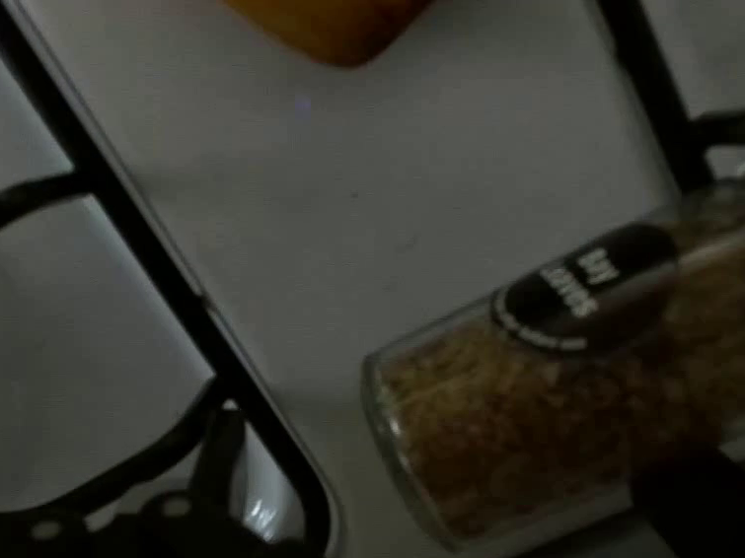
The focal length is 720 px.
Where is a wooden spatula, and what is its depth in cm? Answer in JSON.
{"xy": [340, 31], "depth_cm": 13.0}
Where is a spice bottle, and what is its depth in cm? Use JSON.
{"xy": [735, 307], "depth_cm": 11.2}
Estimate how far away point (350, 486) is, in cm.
17.9
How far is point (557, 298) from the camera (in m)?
0.118
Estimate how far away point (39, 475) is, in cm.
21.1
